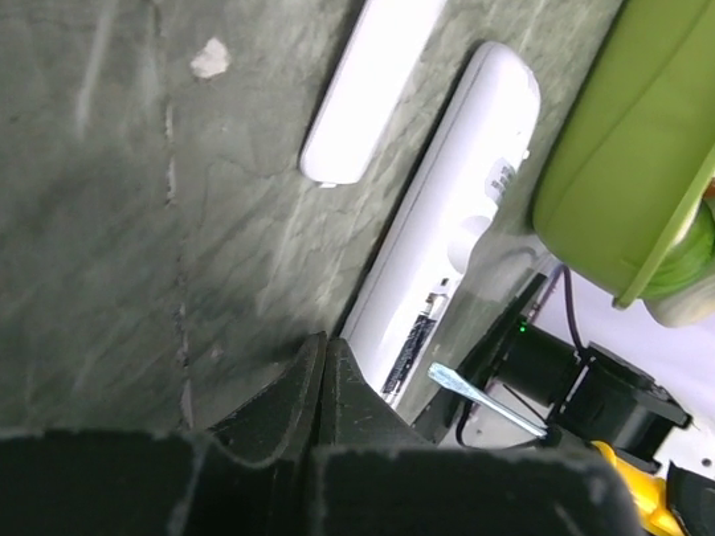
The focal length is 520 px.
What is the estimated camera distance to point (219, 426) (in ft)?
0.27

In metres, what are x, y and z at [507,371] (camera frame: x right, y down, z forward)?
(0.135, 0.093, 0.465)

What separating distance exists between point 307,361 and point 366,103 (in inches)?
2.29

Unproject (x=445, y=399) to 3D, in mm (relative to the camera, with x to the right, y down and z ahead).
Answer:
(69, 103, 404)

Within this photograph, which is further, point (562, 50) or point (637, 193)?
point (637, 193)

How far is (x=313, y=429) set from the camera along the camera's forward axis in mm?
83

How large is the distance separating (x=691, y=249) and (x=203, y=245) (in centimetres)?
34.6

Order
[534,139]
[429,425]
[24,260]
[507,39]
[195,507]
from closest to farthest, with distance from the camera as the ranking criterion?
[195,507] → [24,260] → [507,39] → [534,139] → [429,425]

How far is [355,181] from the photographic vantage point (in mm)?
124

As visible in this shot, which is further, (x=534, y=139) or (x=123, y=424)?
(x=534, y=139)

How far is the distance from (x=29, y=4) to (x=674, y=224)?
28.6 centimetres

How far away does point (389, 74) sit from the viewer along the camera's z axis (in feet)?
0.37

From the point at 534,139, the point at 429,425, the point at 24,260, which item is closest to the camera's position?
the point at 24,260

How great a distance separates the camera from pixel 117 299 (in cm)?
8.2

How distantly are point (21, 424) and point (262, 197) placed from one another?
5.6 cm

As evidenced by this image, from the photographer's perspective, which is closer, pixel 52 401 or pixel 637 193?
pixel 52 401

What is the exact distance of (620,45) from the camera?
28.9 cm

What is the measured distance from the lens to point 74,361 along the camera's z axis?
0.263ft

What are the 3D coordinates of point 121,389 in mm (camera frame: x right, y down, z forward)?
(-43, 22, 92)

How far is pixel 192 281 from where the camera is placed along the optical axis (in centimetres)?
9.6

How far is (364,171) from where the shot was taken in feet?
0.42

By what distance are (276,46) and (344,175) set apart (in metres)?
0.04

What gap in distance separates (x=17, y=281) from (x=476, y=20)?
0.13 metres
